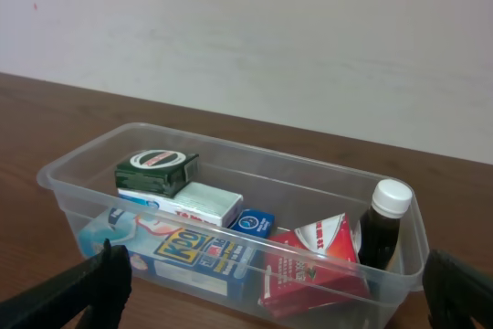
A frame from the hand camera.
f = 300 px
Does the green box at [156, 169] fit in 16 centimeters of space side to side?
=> yes
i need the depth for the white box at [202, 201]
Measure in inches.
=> approximately 11.6 inches
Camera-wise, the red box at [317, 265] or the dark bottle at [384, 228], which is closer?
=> the red box
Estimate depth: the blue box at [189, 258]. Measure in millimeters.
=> approximately 234 millimeters
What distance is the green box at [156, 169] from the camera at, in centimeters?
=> approximately 29.3 centimeters
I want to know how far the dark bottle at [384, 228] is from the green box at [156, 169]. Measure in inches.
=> approximately 8.7 inches
